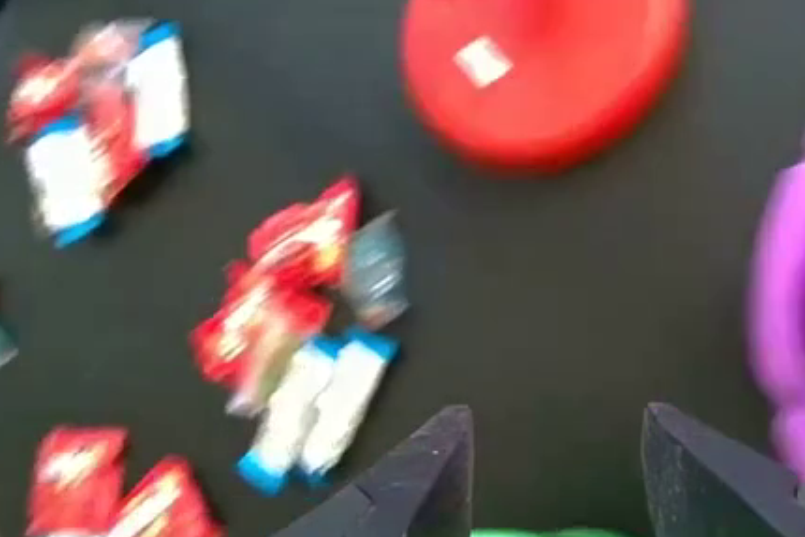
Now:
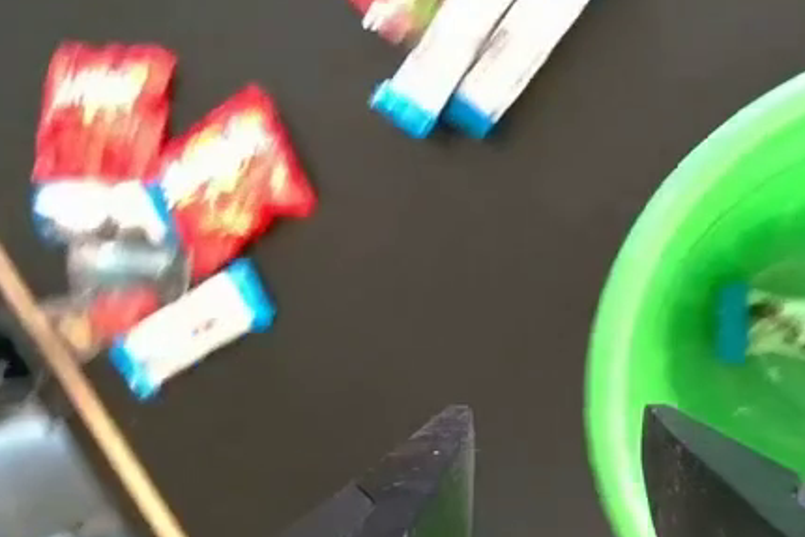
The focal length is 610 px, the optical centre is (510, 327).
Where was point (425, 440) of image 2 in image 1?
on the gripper
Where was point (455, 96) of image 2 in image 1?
[297, 458]
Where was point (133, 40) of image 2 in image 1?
[96, 422]
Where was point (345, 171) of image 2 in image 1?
[240, 510]
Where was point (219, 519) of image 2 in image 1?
out of view
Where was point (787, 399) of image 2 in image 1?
out of view
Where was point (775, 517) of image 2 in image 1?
on the gripper
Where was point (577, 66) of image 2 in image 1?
[383, 418]
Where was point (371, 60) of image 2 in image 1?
[247, 426]
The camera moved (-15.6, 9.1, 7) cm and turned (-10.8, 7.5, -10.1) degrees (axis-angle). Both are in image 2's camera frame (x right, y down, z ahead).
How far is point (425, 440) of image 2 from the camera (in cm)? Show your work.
Same point in image 1: it moves with the camera, so can't triangulate
Estimated depth ≈ 8.7 cm
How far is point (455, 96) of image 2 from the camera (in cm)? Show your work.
Same point in image 1: (297, 458)
Lens distortion: small
With the camera's turn undone = (297, 458) rotated by (10.8, -7.5, 10.1) degrees = (197, 298)
Disparity in x = 197 − 455 = -258 px
Pixels from centre = 197 − 510 = -313 px
Depth = (focal length × move right − pixels from centre × move ahead) ÷ disparity = (610 × (-15.6) − (-313) × 7) ÷ (-258) = (-9516 − (-2191)) ÷ (-258) = -7325 ÷ (-258) = 28.4 cm
